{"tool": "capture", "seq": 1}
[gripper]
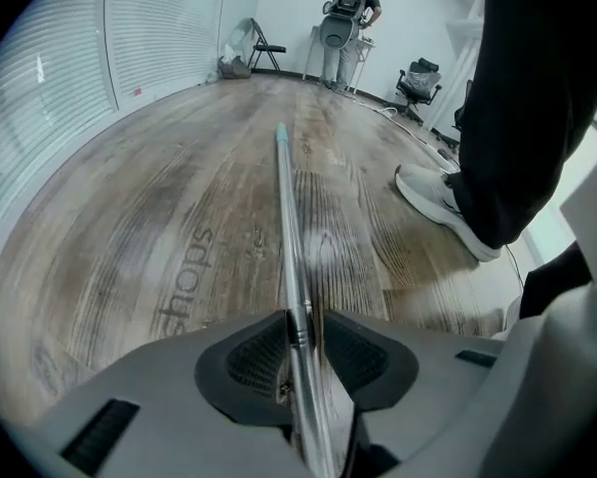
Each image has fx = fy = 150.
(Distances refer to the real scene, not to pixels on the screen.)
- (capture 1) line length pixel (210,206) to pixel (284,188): 82 mm
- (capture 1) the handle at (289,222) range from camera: 149 mm
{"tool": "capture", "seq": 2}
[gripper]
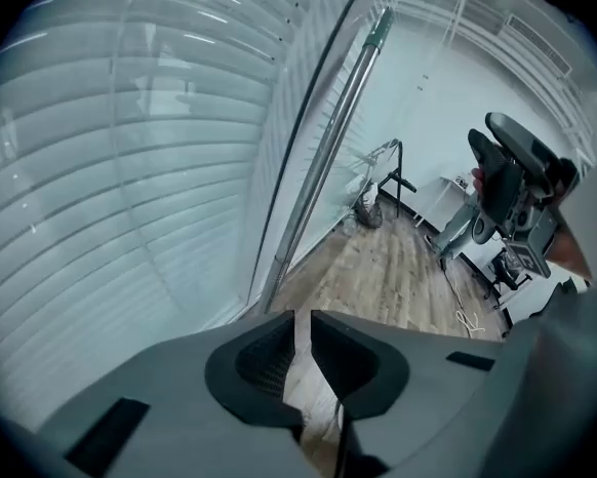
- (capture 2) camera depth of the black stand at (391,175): 1506 mm
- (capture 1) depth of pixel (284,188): 171 mm
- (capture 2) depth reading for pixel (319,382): 344 mm
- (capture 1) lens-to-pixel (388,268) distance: 140 mm
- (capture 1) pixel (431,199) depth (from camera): 187 mm
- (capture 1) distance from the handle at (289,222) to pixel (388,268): 109 mm
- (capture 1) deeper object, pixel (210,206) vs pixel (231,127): pixel (231,127)
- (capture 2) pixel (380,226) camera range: 1119 mm
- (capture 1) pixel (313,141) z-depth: 273 mm
